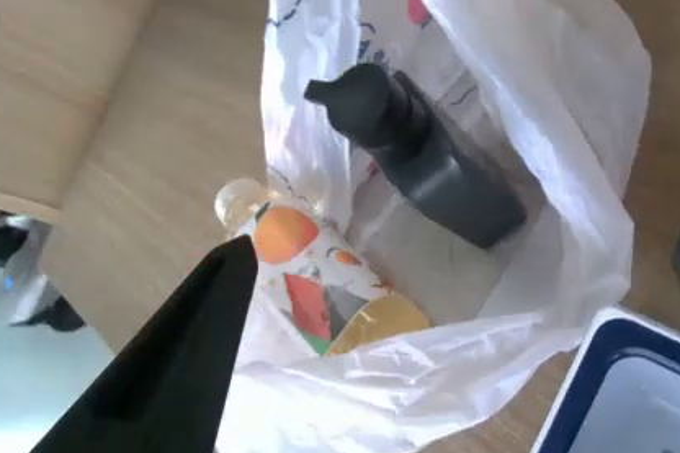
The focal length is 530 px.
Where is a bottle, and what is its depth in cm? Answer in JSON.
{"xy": [344, 308], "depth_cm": 29.3}
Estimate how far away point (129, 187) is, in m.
0.486
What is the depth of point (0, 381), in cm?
182.8
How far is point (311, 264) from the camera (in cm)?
30.6
